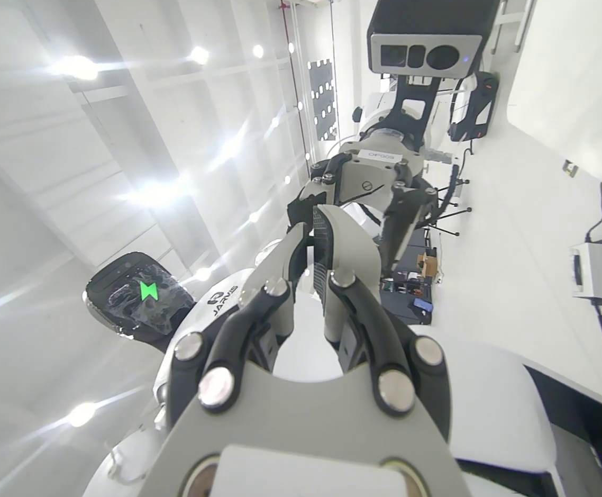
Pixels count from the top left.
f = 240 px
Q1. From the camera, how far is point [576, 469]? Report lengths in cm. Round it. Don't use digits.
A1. Forty-three centimetres

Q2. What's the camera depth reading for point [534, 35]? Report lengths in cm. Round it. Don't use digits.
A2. Thirty-nine centimetres

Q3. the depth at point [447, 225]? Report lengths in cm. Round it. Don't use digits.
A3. Three hundred sixty-six centimetres

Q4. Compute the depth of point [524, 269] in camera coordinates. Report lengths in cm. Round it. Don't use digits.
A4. One hundred seventy centimetres

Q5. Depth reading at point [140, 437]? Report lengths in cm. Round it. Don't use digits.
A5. Forty centimetres

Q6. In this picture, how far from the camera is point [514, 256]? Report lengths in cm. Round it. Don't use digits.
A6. One hundred eighty-two centimetres

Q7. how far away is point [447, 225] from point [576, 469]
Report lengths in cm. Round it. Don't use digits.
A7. Three hundred eighty-one centimetres

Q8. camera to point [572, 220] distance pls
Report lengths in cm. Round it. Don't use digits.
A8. One hundred twenty-seven centimetres

